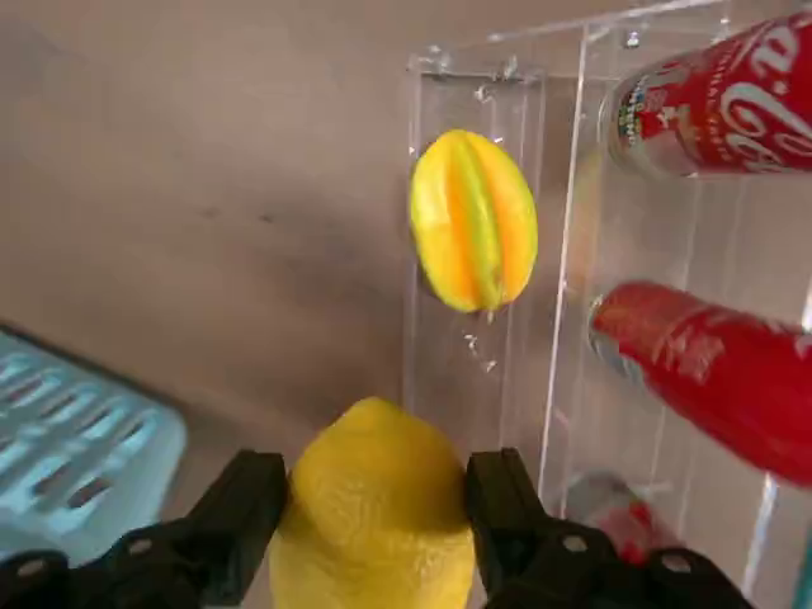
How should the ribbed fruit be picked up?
Gently, without squeezing its ridges.
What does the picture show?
A black gripper holds a yellow lemon-like fruit near a clear divided container with a ribbed yellow fruit and red drink containers, with part of a light blue basket at the left.
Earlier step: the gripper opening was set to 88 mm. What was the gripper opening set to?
The gripper opening was set to 88 mm.
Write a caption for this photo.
A gripper works above a clear organizer on a table.
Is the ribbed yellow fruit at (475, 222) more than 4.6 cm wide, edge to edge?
yep
